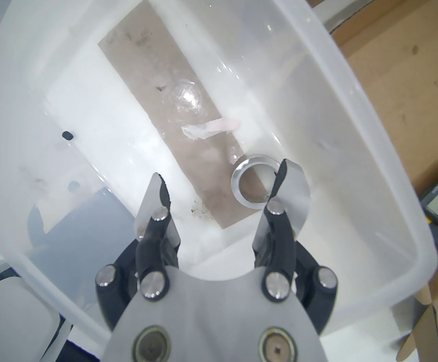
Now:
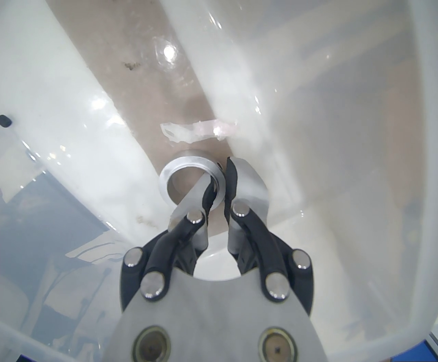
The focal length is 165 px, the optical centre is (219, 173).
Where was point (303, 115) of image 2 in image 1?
[292, 104]
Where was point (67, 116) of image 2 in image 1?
[115, 128]
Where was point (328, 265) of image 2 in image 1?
[356, 256]
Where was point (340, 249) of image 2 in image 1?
[364, 235]
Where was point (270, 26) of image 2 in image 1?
[253, 46]
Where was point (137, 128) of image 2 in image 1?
[165, 132]
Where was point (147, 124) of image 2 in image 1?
[172, 128]
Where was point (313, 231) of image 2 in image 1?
[329, 215]
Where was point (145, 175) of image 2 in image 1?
[171, 170]
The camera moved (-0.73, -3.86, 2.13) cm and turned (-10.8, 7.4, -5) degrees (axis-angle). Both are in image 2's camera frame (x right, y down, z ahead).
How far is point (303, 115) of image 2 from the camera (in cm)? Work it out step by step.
In image 1: (292, 104)
Lens distortion: small
Corrected for the turn = (292, 104) rotated by (10.8, -7.4, 5) degrees = (281, 75)
Parallax in y = 75 - 115 = -40 px
Pixels from centre = 75 - 173 = -98 px
Depth = (focal length × move down - pixels from centre × move ahead) / parallax = (165 × (-3.86) - (-98) × 2.13) / (-40) = (-636.9 - (-208.74)) / (-40) = -428.16 / (-40) = 10.7 cm
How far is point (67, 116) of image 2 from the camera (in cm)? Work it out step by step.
In image 1: (115, 128)
Lens distortion: too large to triangulate
Depth ≈ 10.6 cm
